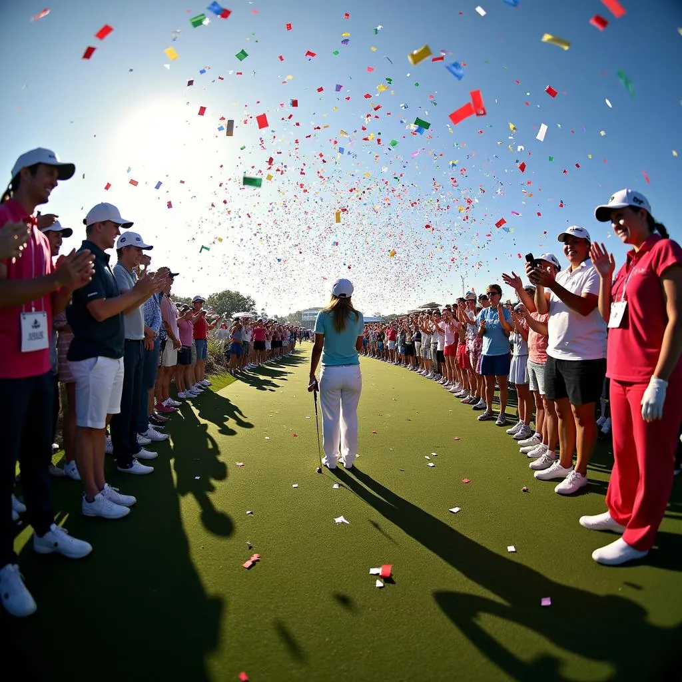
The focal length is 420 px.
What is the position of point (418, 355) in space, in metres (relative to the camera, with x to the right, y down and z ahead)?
(3.26, 0.63, 17.62)

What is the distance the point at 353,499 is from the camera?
4.14m

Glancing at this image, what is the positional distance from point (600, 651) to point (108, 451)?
5541mm

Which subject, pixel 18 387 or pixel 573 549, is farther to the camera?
pixel 573 549

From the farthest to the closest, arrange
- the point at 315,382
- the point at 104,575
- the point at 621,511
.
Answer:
the point at 315,382 → the point at 621,511 → the point at 104,575

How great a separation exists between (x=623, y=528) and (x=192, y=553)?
3364 millimetres

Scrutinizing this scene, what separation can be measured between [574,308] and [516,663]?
2.91 metres

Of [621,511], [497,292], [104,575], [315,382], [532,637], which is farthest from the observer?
[497,292]

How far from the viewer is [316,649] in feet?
7.16

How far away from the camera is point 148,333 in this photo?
18.0ft

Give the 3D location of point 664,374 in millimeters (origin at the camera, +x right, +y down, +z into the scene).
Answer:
(2129, 221, 2766)

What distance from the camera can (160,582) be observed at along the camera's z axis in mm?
2723

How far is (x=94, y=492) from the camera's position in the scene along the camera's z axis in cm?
359

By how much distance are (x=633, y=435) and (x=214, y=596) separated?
10.2 ft

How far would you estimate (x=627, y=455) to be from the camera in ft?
10.6

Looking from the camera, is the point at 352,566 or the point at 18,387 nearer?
the point at 18,387

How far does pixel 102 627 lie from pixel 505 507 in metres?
3.29

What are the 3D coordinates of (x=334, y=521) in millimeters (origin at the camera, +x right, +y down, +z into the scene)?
(-55, 1570, 3660)

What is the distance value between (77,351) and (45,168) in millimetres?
1391

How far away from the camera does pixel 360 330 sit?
4.82 m

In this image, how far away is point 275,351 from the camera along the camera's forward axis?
2484 cm

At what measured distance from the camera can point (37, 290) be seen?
2.39 meters

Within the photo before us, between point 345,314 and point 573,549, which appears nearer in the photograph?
point 573,549
